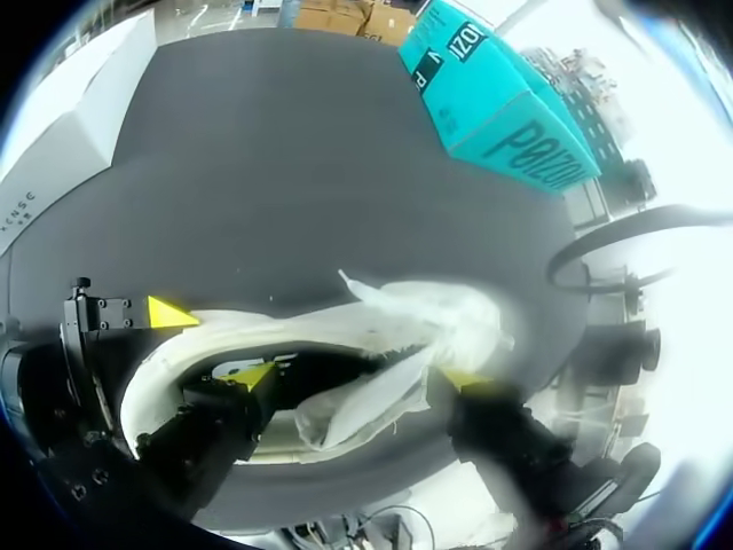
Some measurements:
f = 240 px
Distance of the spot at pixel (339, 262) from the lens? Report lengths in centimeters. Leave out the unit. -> 20.9
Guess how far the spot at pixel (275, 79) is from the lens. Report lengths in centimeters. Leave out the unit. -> 21.3
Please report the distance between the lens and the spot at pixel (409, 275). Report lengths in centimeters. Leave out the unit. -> 23.2
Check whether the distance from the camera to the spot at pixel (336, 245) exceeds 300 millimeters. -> no
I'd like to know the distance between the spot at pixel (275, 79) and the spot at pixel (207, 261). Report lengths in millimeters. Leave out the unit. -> 238
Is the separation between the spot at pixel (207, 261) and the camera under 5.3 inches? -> no
